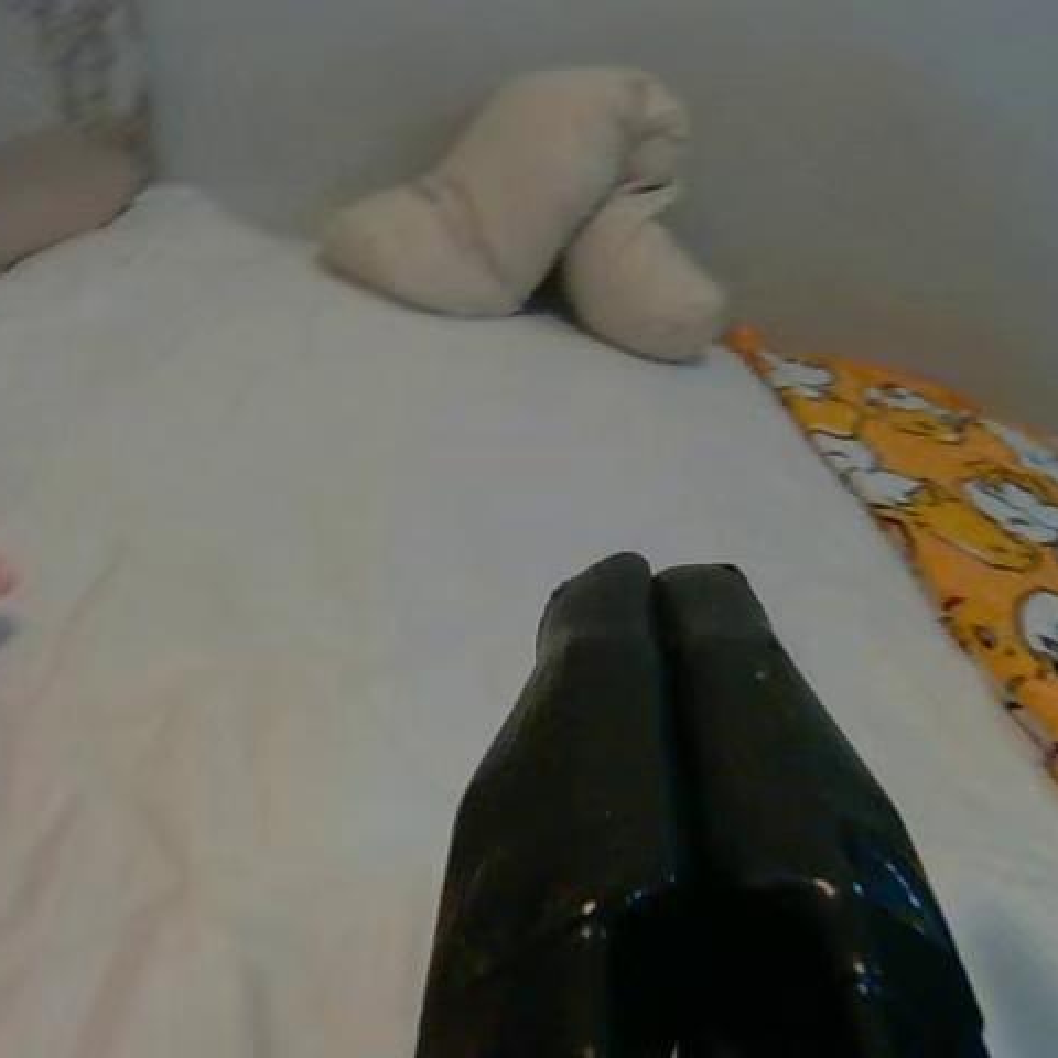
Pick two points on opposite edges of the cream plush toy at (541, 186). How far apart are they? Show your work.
True size ≈ 27.4 cm
Edges: (515, 312), (566, 71)
Size in pixels = √((566 − 515)² + (312 − 71)²) = 246 px
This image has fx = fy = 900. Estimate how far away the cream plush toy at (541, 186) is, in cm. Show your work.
Distance = focal length × true size / size in pixels = 900 × 27.4 / 246 = 100.2 cm
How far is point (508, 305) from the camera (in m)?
1.052
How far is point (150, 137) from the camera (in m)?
1.105
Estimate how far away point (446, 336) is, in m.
0.924
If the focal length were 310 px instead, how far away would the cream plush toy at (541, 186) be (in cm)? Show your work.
Distance = focal length × true size / size in pixels = 310 × 27.4 / 246 = 34.5 cm
